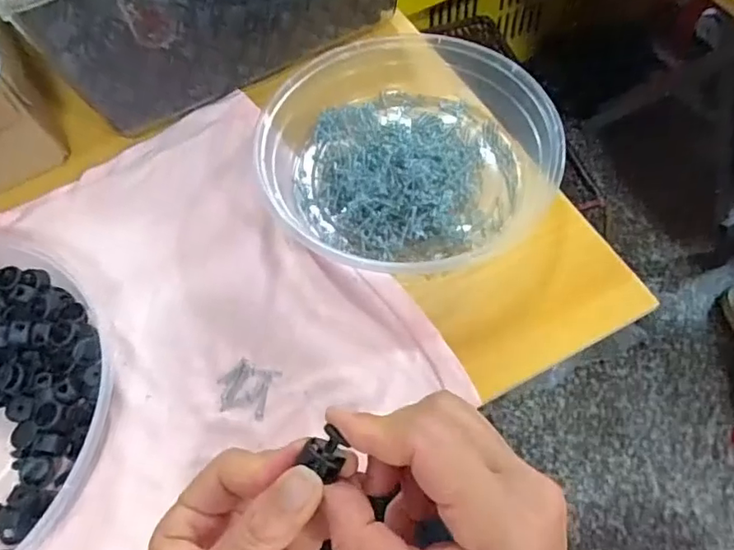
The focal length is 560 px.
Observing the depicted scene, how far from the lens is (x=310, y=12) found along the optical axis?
1.415 ft

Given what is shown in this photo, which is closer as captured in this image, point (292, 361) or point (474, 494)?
point (474, 494)

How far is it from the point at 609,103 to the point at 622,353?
1.602 feet

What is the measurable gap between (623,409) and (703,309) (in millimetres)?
227

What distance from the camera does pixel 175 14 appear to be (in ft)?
1.22

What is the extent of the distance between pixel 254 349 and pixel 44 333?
0.13 m

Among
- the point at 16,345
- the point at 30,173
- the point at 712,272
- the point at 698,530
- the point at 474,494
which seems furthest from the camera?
the point at 712,272

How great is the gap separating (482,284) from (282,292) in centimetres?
13.1

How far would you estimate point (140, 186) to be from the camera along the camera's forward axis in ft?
1.40

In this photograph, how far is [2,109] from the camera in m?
0.39

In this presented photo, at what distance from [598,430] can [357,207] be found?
0.64 meters

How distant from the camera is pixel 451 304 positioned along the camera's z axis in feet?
1.19

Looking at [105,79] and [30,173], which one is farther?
[30,173]

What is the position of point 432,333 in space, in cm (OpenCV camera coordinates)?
(4.0, 3.6, 34.2)

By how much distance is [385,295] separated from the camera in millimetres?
353

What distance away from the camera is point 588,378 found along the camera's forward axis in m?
0.87

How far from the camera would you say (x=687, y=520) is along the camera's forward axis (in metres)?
0.77

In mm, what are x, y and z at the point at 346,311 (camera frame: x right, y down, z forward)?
(-13, 23, 358)

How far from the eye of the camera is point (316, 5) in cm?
42.9

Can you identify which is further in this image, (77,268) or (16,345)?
(77,268)

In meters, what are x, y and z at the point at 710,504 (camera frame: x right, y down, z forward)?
(0.480, 0.321, 0.779)

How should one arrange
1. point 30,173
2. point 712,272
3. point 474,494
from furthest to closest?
point 712,272 → point 30,173 → point 474,494

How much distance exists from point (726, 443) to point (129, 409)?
2.748 ft
